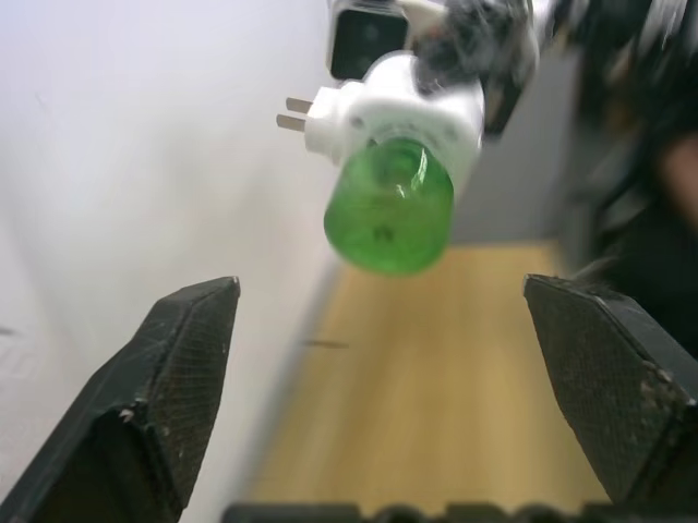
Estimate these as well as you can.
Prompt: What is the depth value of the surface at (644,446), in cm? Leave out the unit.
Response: 6.3

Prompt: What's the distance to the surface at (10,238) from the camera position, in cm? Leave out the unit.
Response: 17.7

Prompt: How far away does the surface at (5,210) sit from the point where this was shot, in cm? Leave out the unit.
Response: 17.7

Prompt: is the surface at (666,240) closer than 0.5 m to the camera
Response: no

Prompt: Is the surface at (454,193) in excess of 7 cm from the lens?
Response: yes

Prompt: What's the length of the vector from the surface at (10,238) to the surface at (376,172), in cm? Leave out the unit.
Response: 15.6

